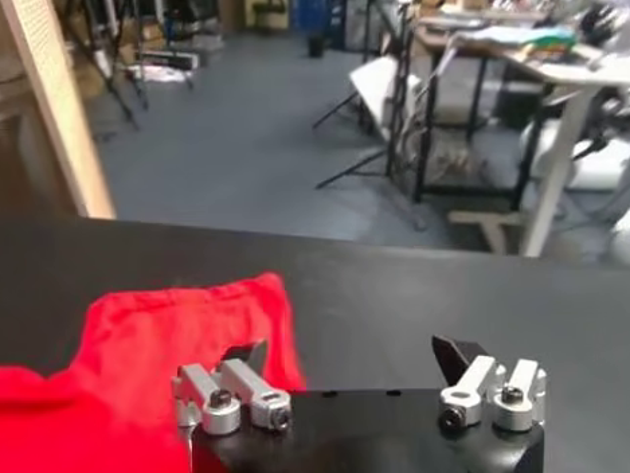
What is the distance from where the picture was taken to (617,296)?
37.0 cm

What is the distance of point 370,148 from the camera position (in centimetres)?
279.0

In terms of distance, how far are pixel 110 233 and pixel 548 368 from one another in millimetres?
405

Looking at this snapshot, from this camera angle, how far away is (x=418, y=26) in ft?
7.02

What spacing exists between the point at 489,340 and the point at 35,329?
0.34 meters

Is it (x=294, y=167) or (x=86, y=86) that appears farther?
(x=86, y=86)

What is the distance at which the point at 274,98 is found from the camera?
3722 millimetres

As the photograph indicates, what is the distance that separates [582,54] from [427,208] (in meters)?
0.96

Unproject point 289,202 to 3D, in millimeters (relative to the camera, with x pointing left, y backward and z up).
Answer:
(123, -2190, 167)

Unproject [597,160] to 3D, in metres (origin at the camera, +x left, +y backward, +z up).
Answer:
(-1.454, -2.228, 0.390)

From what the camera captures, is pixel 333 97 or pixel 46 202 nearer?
pixel 46 202

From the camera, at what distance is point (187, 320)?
0.33m

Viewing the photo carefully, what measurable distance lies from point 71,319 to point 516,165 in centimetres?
269.6

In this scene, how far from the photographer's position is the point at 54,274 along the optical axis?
0.39 metres

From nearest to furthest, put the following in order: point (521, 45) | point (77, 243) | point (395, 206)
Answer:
point (77, 243) < point (521, 45) < point (395, 206)

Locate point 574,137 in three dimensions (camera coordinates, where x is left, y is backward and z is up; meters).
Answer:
(-0.778, -1.302, 0.296)

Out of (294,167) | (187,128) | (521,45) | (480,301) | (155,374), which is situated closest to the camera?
(155,374)

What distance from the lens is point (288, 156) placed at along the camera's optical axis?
2.68 m

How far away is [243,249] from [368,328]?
0.15m

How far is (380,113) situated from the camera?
2.86 metres

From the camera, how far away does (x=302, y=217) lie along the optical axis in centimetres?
205.8

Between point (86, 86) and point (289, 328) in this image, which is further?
point (86, 86)

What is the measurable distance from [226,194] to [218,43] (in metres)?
3.72
